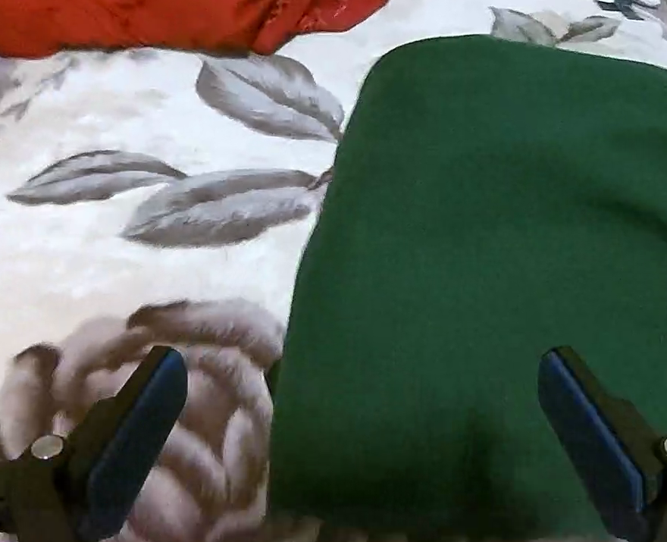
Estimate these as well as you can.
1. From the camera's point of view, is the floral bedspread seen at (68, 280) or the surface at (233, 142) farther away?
The surface at (233, 142)
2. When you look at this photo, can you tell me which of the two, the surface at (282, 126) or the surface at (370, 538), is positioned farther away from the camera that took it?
The surface at (282, 126)
